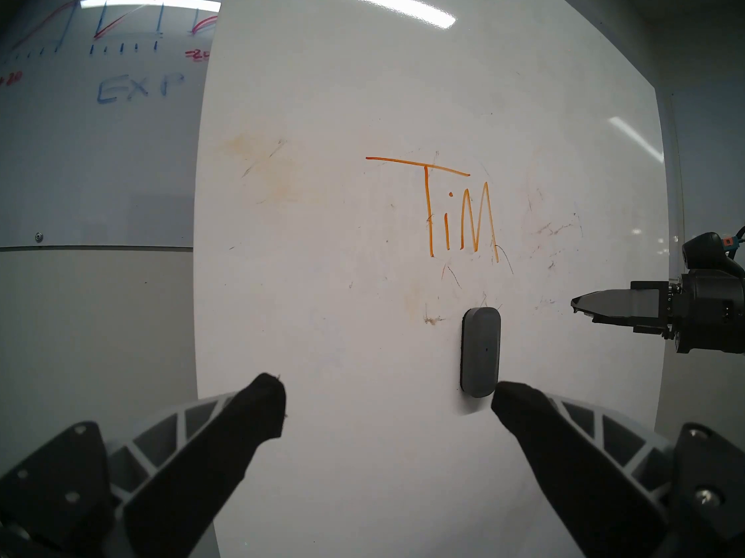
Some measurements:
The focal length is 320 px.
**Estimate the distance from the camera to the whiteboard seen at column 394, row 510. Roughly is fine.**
405 mm

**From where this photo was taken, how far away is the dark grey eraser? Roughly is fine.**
431 mm

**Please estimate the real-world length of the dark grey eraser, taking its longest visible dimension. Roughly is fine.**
124 mm

